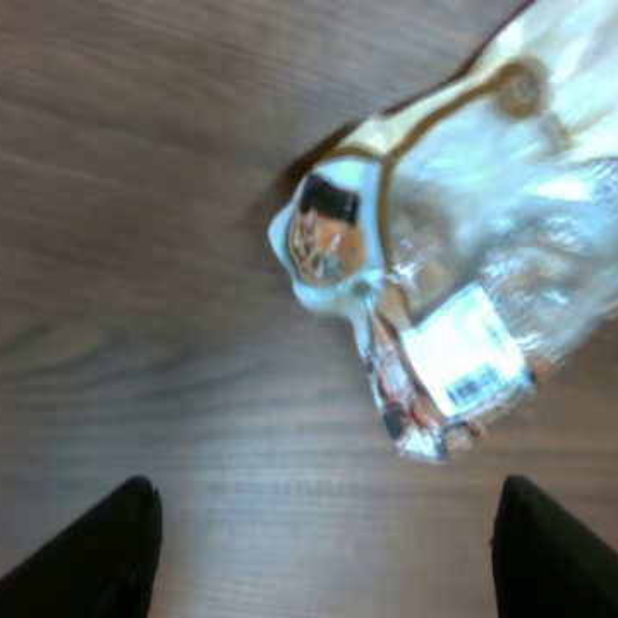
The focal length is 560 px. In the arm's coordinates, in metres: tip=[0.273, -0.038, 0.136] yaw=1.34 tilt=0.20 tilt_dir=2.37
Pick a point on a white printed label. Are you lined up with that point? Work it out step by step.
White printed label: pixel (464, 354)
Spot straight below the gripper: (281, 295)
Gap right in the picture ≈ 0.069 m
Gap up in the picture ≈ -0.017 m
Picture right, in the arm's axes = (cos(yaw), sin(yaw)) = (cos(1.34), sin(1.34)) = (0.229, 0.973)
Picture up, in the arm's axes = (-sin(yaw), cos(yaw)) = (-0.973, 0.229)
Move = gap right × picture right + gap up × picture up = 0.069 × (0.229, 0.973) + (-0.017) × (-0.973, 0.229) = (0.032, 0.063) m
Goal = tip + move = (0.273, -0.038) + (0.032, 0.063) = (0.305, 0.025) m
Length of the move = √(0.032² + 0.063²) = 0.071 m
Lined up (within 0.02 m)? 0.071 ≥ 0.02, so no
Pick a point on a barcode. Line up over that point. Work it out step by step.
Barcode: pixel (467, 392)
Spot straight below the gripper: (281, 295)
Gap right in the picture ≈ 0.071 m
Gap up in the picture ≈ -0.033 m
Picture right, in the arm's axes = (cos(yaw), sin(yaw)) = (cos(1.34), sin(1.34)) = (0.229, 0.973)
Picture up, in the arm's axes = (-sin(yaw), cos(yaw)) = (-0.973, 0.229)
Move = gap right × picture right + gap up × picture up = 0.071 × (0.229, 0.973) + (-0.033) × (-0.973, 0.229) = (0.048, 0.062) m
Goal = tip + move = (0.273, -0.038) + (0.048, 0.062) = (0.321, 0.024) m
Length of the move = √(0.048² + 0.062²) = 0.078 m
Lined up to begin with (within 0.02 m)? 0.078 ≥ 0.02, so no
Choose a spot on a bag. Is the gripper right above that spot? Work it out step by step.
Bag: pixel (613, 165)
Spot straight below the gripper: (281, 295)
Gap right in the picture ≈ 0.125 m
Gap up in the picture ≈ 0.054 m
Picture right, in the arm's axes = (cos(yaw), sin(yaw)) = (cos(1.34), sin(1.34)) = (0.229, 0.973)
Picture up, in the arm's axes = (-sin(yaw), cos(yaw)) = (-0.973, 0.229)
Move = gap right × picture right + gap up × picture up = 0.125 × (0.229, 0.973) + 0.054 × (-0.973, 0.229) = (-0.024, 0.134) m
Goal = tip + move = (0.273, -0.038) + (-0.024, 0.134) = (0.249, 0.096) m
Length of the move = √((-0.024)² + 0.134²) = 0.136 m
Lined up (within 0.02 m)? 0.136 ≥ 0.02, so no
